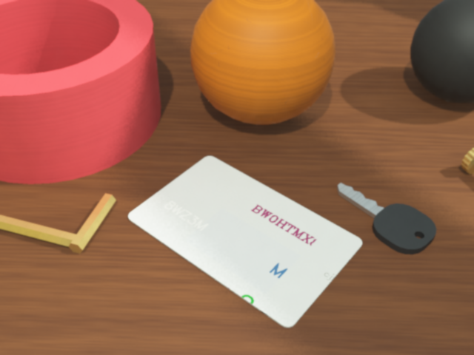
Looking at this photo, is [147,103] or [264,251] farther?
[147,103]

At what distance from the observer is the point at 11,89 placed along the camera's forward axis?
0.218 metres

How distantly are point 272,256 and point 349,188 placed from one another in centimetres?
5.3

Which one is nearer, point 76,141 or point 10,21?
point 76,141

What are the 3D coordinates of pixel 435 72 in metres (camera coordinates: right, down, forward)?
(0.101, -0.053, 0.274)

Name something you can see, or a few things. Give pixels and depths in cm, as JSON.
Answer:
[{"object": "key", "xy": [395, 222], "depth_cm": 22.8}]

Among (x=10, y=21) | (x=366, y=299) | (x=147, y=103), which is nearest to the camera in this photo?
(x=366, y=299)

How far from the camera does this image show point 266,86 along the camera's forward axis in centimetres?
24.2

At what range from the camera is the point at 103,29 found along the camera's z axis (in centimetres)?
28.6

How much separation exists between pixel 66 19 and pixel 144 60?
7.3 centimetres

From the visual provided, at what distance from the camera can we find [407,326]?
0.195 meters

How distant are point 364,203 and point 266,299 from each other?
6.6cm

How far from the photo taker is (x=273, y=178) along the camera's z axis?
9.92 inches

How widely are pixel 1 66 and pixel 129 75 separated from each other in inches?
3.74

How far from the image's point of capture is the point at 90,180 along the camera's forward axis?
0.249 meters

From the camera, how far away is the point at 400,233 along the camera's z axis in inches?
8.80

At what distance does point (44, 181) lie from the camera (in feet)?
0.808

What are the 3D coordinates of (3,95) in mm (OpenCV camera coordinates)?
(-93, -32, 214)
